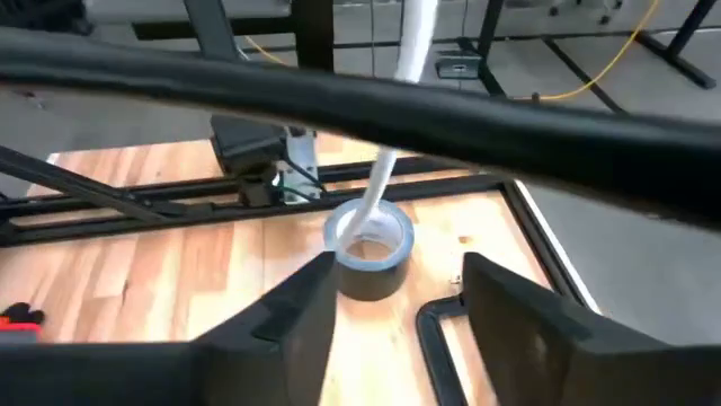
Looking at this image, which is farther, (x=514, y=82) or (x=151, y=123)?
(x=514, y=82)

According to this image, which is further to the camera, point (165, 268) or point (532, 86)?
point (532, 86)

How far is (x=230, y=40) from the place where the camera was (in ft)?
1.274

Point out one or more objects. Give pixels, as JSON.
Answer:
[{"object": "white strand", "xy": [402, 78]}, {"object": "tape roll", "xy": [368, 254]}]

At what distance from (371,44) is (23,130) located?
6.635ft

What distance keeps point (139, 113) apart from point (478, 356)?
2.105 metres

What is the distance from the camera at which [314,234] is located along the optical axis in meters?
0.512

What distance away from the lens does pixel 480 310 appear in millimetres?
90

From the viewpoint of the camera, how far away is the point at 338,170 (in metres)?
0.574

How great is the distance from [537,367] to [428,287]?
1.320 feet

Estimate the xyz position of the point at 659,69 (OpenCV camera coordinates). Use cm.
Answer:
(193.5, -89.3, 238.6)

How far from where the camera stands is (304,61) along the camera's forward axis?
782 millimetres

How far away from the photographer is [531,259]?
487 mm

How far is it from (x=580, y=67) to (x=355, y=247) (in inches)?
100.50

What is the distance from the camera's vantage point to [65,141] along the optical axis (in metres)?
1.738

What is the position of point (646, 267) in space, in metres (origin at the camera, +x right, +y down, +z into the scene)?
(1.076, 0.246, 1.392)

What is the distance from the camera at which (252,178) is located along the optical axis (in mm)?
476

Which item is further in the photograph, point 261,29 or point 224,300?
point 261,29
